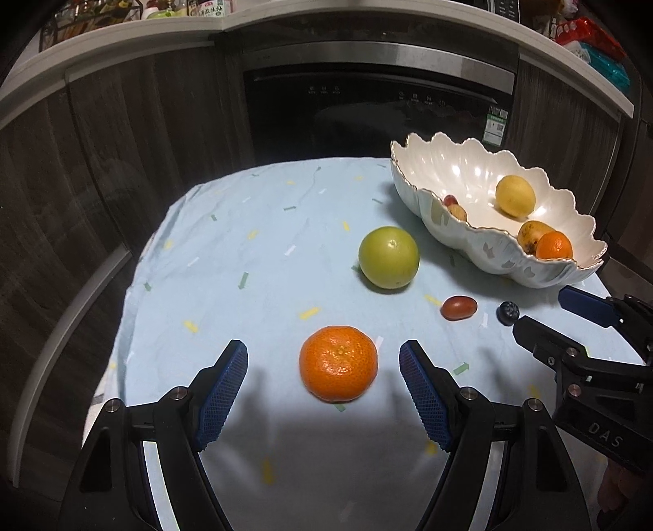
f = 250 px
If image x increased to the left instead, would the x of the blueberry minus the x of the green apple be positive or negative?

negative

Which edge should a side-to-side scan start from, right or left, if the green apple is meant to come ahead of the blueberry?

left

